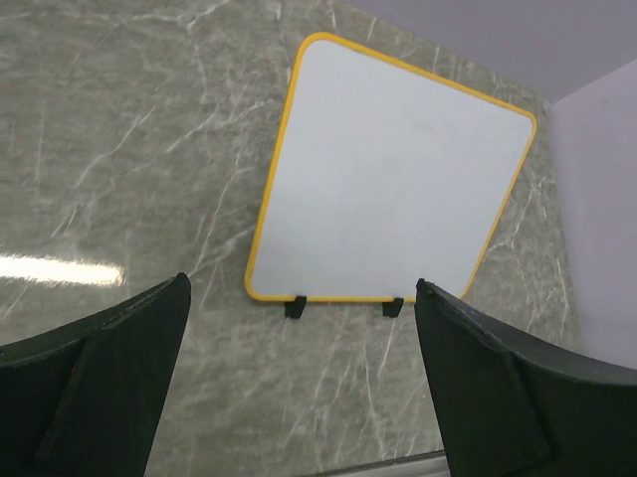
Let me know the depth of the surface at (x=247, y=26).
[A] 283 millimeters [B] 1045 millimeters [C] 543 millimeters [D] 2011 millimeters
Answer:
[C] 543 millimeters
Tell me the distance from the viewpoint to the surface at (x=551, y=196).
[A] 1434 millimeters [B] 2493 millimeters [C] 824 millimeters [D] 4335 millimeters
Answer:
[C] 824 millimeters
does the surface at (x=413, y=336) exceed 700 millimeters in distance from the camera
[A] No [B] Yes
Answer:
[A] No
